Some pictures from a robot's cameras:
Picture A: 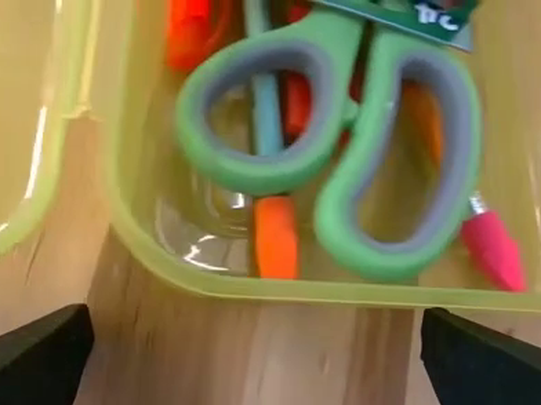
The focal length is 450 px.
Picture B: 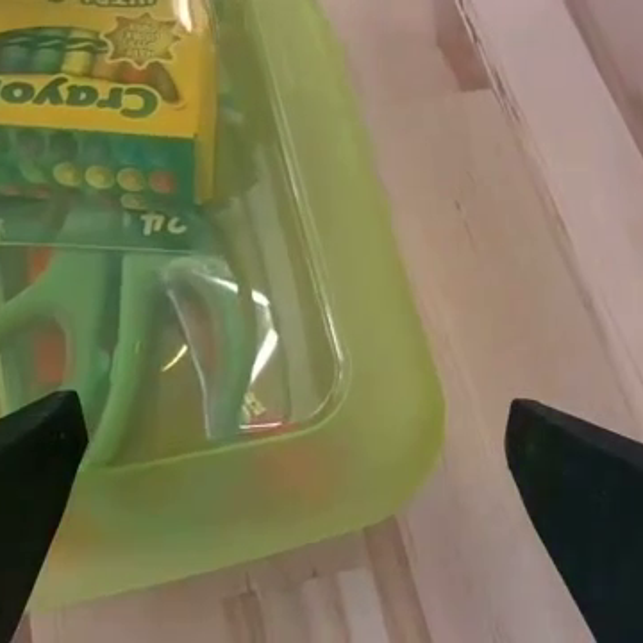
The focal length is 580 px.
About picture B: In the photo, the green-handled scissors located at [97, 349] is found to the left of the gripper.
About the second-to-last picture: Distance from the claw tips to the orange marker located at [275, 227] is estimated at 0.025 metres.
